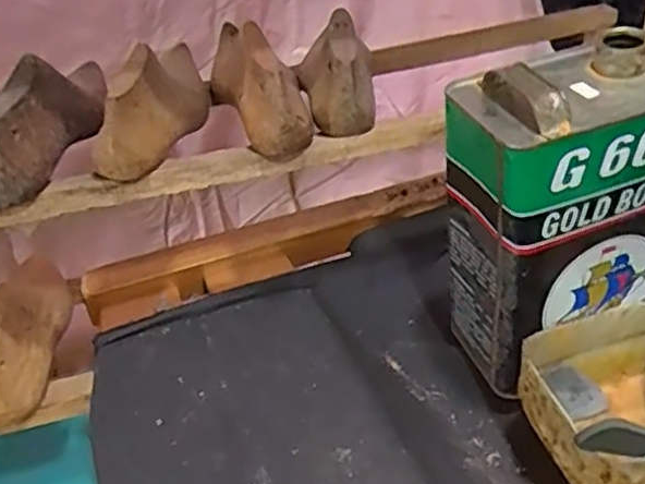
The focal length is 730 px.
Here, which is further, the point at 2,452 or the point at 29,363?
the point at 2,452

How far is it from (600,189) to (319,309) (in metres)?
0.30

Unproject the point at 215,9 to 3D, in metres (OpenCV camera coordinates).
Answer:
(-0.148, -0.320, 0.994)

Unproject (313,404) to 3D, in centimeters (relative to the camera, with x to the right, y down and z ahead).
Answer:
(-0.7, 13.2, 59.4)

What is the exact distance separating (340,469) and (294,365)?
11.4cm

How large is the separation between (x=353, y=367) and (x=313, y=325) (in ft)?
0.20

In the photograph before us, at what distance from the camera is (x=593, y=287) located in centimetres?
53.7

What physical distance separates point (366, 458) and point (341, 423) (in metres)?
0.04

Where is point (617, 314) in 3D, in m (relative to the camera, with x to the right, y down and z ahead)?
(0.226, 0.055, 0.553)

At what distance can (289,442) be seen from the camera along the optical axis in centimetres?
56.7

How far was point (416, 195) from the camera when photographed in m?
0.81

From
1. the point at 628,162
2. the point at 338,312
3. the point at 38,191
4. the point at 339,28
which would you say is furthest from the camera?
the point at 338,312

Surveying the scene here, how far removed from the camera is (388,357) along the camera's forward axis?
2.186ft

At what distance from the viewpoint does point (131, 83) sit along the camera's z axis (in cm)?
56.2

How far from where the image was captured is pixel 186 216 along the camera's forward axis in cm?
112.2

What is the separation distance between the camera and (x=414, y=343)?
0.68 meters

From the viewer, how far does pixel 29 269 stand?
80.5 centimetres

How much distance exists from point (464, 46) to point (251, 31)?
280 mm

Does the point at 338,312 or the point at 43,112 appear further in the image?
the point at 338,312

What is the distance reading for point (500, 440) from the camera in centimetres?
59.3

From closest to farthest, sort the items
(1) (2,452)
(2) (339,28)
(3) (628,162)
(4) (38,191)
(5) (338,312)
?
(3) (628,162) → (4) (38,191) → (2) (339,28) → (5) (338,312) → (1) (2,452)

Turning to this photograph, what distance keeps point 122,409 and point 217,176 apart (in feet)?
0.69
